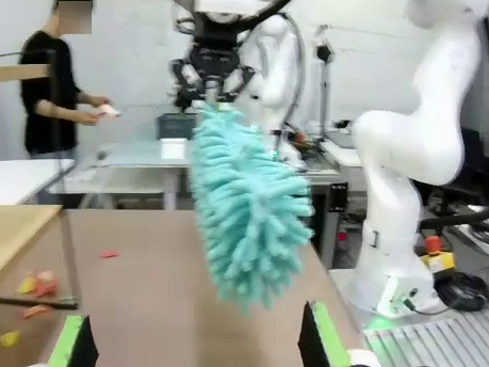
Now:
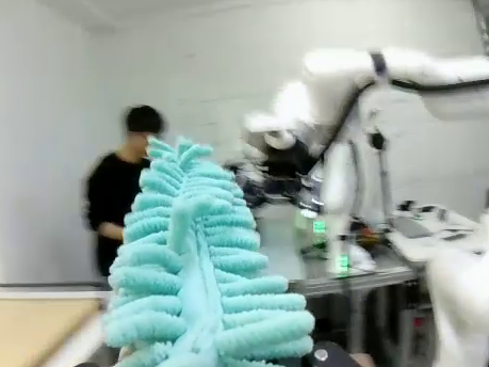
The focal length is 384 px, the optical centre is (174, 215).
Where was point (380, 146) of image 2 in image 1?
[325, 58]
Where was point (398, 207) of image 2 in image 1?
[334, 124]
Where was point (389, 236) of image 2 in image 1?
[322, 144]
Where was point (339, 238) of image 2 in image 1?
[272, 133]
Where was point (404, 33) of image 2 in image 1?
out of view
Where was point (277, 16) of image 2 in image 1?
out of view
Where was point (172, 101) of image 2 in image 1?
out of view
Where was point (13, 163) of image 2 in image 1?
out of view
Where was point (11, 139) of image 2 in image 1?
out of view
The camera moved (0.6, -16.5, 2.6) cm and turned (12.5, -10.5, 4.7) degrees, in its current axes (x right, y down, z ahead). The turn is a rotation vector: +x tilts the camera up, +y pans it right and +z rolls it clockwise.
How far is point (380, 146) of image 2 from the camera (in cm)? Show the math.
In image 1: (325, 58)
Lens distortion: too large to triangulate
Depth by eye ≈ 189.7 cm
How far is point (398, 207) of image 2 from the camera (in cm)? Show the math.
In image 1: (334, 124)
Lens distortion: too large to triangulate
Depth by eye ≈ 240.1 cm
